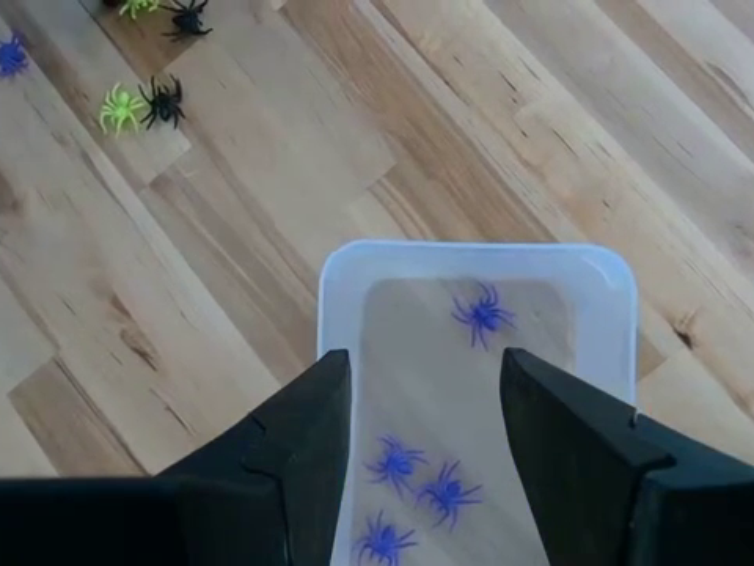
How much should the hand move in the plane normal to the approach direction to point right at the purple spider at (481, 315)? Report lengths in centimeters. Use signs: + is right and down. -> [+3.9, +5.5]
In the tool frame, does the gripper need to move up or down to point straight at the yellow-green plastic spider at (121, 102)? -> up
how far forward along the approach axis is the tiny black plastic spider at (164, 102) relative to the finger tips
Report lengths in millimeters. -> 222
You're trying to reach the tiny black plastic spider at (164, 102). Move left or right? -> left
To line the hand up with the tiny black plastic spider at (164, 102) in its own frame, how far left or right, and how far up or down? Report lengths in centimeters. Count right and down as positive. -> [-14.3, -5.0]
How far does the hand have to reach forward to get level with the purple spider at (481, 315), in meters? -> 0.150
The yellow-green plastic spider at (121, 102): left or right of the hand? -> left
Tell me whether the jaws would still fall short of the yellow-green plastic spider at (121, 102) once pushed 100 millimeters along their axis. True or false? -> True
